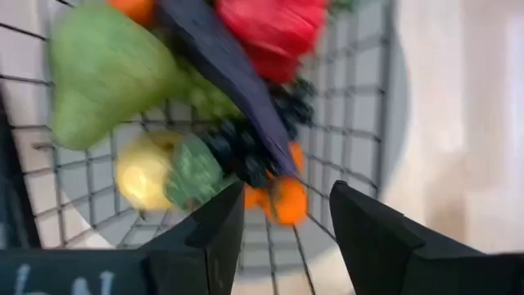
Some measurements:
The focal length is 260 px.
Lateral shift needed to align the end effector with the pear in centimetres? Answer: left: 11
The lemon: left or right of the hand? Answer: left
Please state the horizontal and vertical adjustment that aligns the gripper's axis with the pepper. Report lengths in centimetres. Answer: left: 0 and up: 7
Tell me the up/down offset of the pear relative to the end effector's line of sight in the wrist image. Report lengths in centimetres. Answer: up: 4
How far must I push the gripper forward so the fingertips line up with the pepper in centimetres? Leave out the unit. Answer: 11
Along the approach axis only, how far from the fingertips to the pear in centimetres? Leave out the unit. Answer: 7
How far must I push the gripper forward so the fingertips line up with the lemon in centimetres? Leave out the unit. Answer: 8
